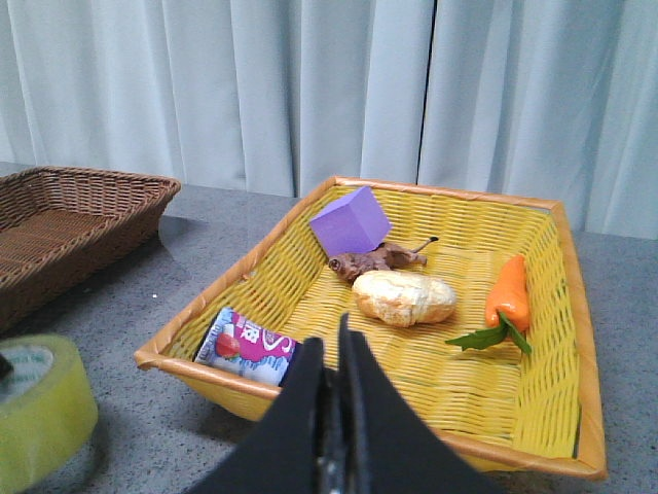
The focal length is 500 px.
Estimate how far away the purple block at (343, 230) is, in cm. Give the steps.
True size ≈ 8.0 cm
Edge pixels: (321, 243), (382, 209)
Apparent size = √((382 - 321)² + (243 - 209)²) = 70 px
Distance from the camera = focal length · true size / apparent size = 500 · 8.0 / 70 = 57.1 cm
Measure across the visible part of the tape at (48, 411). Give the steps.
True size ≈ 9.0 cm
Edge pixels: (48, 334), (48, 472)
Apparent size = 472 - 334 = 138 px
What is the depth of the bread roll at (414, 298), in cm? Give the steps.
True size ≈ 9.3 cm
Edge pixels: (355, 298), (455, 298)
Apparent size = 455 - 355 = 100 px
Distance from the camera = focal length · true size / apparent size = 500 · 9.3 / 100 = 46.5 cm
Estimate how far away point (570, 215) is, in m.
0.728
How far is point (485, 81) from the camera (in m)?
0.679
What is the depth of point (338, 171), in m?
0.801
